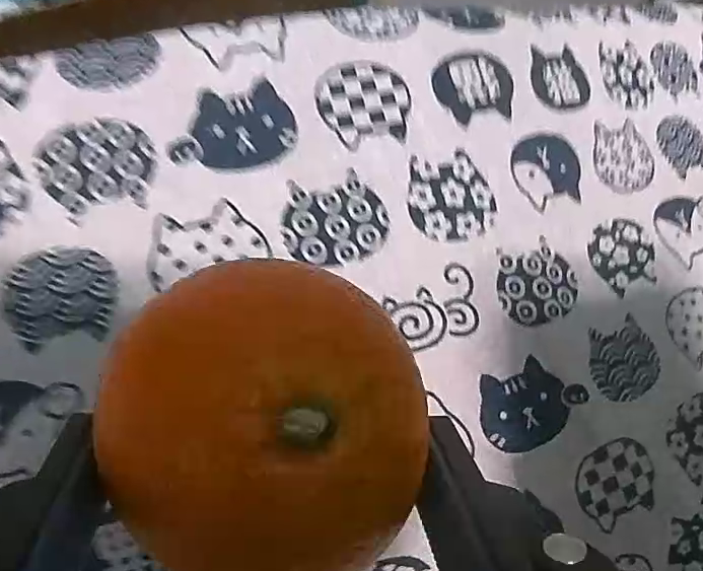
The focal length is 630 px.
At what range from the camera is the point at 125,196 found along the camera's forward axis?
20.2 centimetres

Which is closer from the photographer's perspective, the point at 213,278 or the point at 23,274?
the point at 213,278

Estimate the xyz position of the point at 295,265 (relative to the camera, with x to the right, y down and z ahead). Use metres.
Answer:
(-0.010, -0.004, 0.111)

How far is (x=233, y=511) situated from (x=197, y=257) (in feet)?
0.442

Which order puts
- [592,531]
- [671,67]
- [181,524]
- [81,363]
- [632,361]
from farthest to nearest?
[671,67]
[632,361]
[592,531]
[81,363]
[181,524]

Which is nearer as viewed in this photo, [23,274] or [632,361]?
[23,274]

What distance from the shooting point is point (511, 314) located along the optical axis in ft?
0.779

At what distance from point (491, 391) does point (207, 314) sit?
0.152m

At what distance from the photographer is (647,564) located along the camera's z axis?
20.9cm

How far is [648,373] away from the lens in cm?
24.4

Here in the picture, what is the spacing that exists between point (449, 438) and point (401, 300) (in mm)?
121

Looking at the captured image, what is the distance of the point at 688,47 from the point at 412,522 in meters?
0.307

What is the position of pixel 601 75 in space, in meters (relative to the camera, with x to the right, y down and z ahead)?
(0.129, -0.103, 0.284)

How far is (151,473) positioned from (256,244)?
13.5 centimetres

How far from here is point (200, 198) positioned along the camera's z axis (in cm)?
21.2

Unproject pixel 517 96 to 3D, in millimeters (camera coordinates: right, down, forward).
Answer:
(76, -82, 261)

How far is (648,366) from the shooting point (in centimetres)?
24.6

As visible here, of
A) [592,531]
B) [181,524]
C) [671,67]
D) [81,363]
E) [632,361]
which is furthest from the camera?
[671,67]

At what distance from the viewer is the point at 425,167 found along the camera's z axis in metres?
0.243

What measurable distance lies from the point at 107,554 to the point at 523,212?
0.668 feet

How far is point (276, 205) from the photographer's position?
0.725 ft

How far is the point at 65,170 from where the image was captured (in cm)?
19.4

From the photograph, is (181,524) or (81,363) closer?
(181,524)
